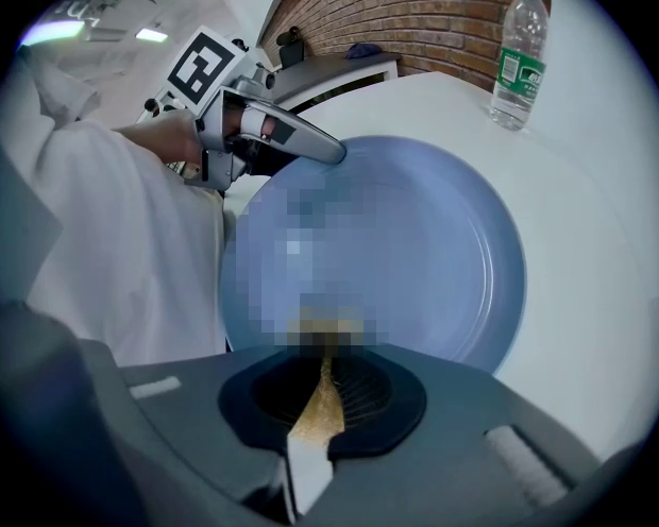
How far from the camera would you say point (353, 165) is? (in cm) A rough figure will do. 15 centimeters
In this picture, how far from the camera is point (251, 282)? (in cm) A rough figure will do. 16 centimeters
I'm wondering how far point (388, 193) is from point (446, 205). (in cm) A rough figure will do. 5 centimeters
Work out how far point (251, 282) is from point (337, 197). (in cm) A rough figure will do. 13 centimeters
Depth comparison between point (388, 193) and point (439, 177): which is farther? point (388, 193)
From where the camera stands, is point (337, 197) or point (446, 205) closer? point (446, 205)
